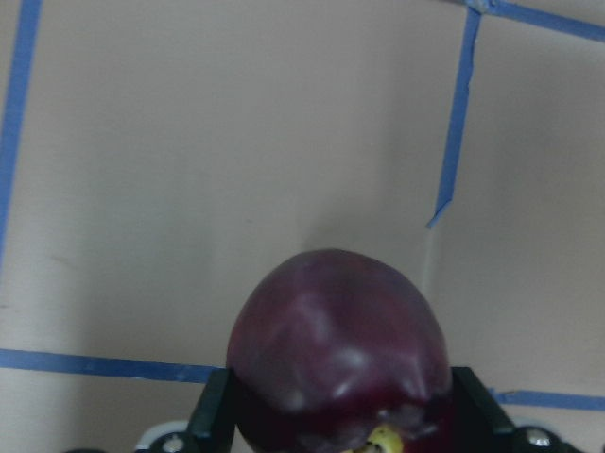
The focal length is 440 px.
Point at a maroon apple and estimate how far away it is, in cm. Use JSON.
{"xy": [337, 356], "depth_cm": 11.6}
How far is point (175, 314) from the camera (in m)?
0.244
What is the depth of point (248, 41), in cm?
24.5
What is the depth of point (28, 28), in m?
0.227
